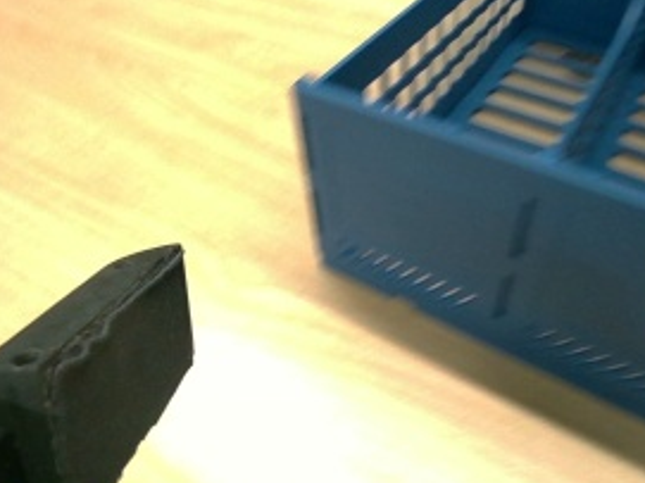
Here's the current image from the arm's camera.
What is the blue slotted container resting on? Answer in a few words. A light wood-look surface
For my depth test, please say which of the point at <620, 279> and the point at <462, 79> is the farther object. point at <462, 79>
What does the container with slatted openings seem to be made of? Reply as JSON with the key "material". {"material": "plastic"}
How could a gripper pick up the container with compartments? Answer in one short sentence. Pinch one of its thin upright walls at the top edge and lift slowly, keeping it level.
